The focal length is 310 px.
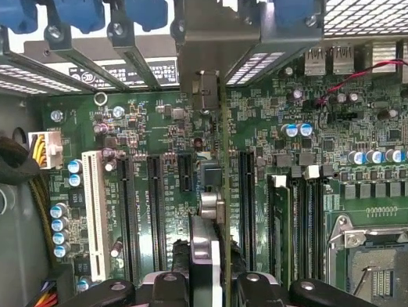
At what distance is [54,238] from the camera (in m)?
0.199

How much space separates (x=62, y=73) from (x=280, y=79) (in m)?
0.136

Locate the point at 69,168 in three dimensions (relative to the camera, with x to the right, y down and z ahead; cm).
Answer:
(-8.8, 0.9, 19.7)

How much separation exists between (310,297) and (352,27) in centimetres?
13.2

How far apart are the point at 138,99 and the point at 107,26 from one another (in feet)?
0.361

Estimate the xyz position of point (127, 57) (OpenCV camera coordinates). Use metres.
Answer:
(-0.029, -0.036, 0.113)

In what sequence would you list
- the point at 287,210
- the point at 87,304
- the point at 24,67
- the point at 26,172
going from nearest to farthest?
the point at 87,304
the point at 24,67
the point at 26,172
the point at 287,210

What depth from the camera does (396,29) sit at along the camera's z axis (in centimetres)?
16.7

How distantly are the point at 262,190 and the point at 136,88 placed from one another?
0.109 metres

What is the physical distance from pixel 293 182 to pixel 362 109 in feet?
0.232

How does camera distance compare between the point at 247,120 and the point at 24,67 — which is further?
the point at 247,120

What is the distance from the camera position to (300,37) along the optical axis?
0.100 metres

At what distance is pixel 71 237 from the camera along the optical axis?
0.681 ft

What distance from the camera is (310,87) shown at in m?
0.210

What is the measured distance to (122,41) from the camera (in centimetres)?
9.8

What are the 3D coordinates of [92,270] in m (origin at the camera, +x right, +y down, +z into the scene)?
(-0.074, 0.077, 0.198)

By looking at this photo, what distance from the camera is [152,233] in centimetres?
21.1

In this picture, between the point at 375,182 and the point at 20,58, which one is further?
the point at 375,182

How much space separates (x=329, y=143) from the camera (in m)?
0.214

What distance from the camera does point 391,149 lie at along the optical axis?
21.5 cm

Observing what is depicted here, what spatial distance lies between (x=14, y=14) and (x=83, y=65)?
0.132 feet

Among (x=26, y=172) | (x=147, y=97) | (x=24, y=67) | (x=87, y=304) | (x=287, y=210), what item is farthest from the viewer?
(x=147, y=97)

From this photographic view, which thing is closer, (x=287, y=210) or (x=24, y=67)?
(x=24, y=67)
